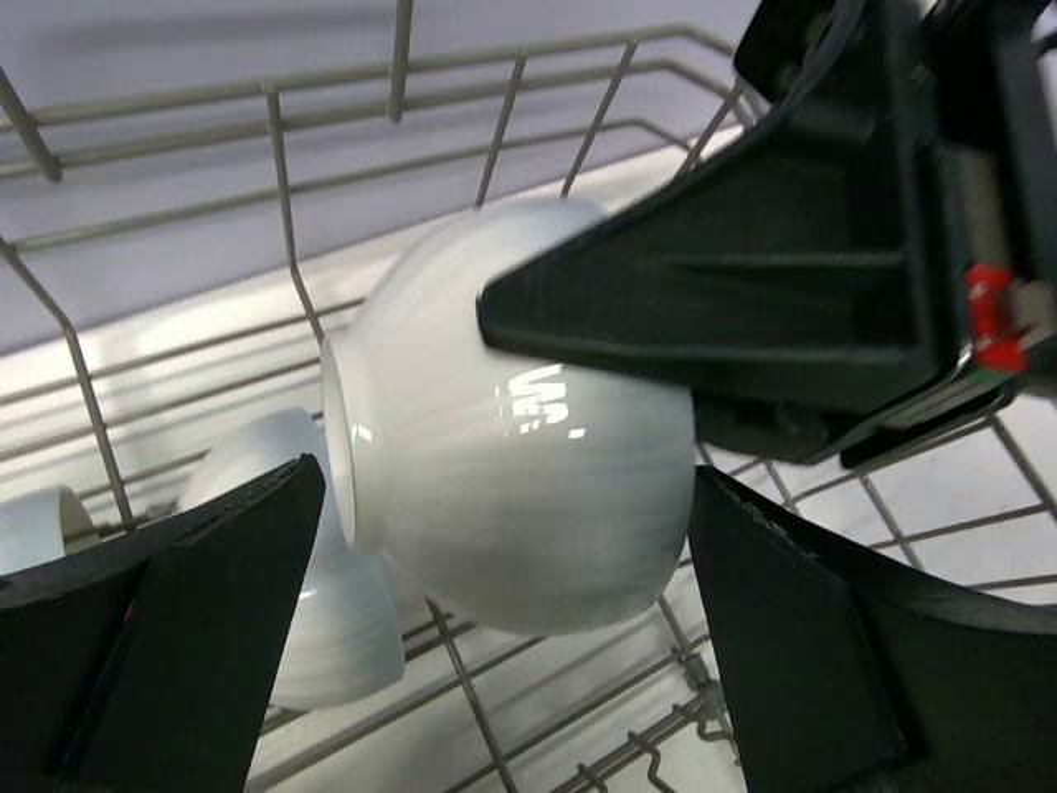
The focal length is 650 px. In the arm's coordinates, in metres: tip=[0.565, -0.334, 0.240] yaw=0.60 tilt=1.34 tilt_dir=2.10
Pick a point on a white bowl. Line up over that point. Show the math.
White bowl: at (526, 483)
Spot straight below the gripper: (500, 477)
Offset right in the picture ≈ 0.000 m
Offset up in the picture ≈ -0.009 m
Picture right, in the arm's axes = (cos(yaw), sin(yaw)) = (cos(0.60), sin(0.60)) = (0.825, 0.565)
Picture up, in the arm's axes = (-sin(yaw), cos(yaw)) = (-0.565, 0.825)
Move = offset right * picture right + offset up * picture up = 0.000 * (0.825, 0.565) + (-0.009) * (-0.565, 0.825) = (0.005, -0.007) m
Target = tip + move = (0.565, -0.334) + (0.005, -0.007) = (0.570, -0.341) m
Length of the move = sqrt(0.005^2 + (-0.007)^2) = 0.009 m
Already lined up (within 0.02 m)? 0.009 < 0.02, so yes
